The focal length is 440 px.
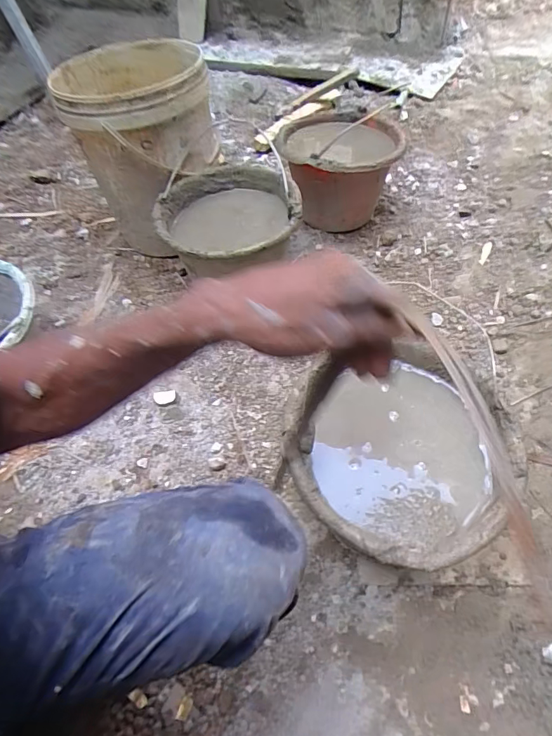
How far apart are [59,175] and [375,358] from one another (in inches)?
54.95

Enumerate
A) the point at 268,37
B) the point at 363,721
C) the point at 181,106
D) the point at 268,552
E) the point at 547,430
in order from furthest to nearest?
the point at 268,37 → the point at 181,106 → the point at 547,430 → the point at 363,721 → the point at 268,552

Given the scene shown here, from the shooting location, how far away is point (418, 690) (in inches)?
21.58

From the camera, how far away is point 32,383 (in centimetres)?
33.6

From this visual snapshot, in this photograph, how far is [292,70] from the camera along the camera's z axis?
1.625 meters

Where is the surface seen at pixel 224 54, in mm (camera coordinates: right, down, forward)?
(-202, -1223, 1715)

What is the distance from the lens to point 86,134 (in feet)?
2.832

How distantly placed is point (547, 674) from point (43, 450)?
2.712 ft

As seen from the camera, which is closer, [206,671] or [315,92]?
[206,671]

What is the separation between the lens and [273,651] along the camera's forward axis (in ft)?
1.951

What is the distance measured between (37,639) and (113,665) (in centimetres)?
6.6

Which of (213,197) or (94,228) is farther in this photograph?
(94,228)

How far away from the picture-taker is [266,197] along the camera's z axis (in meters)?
0.961

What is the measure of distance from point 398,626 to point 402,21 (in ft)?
6.763

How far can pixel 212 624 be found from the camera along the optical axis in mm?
301

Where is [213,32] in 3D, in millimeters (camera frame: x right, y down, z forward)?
(-258, -1384, 1816)

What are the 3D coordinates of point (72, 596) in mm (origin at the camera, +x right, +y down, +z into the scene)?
(-155, 174, 336)

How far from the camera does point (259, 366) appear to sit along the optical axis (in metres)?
0.893

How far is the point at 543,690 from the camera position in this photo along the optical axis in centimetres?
53.4

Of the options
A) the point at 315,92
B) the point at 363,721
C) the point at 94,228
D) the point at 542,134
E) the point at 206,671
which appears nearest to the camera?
the point at 363,721

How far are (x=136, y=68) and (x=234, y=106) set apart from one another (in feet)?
2.131

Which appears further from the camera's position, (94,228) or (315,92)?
(315,92)

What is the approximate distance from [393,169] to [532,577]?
107.4 cm
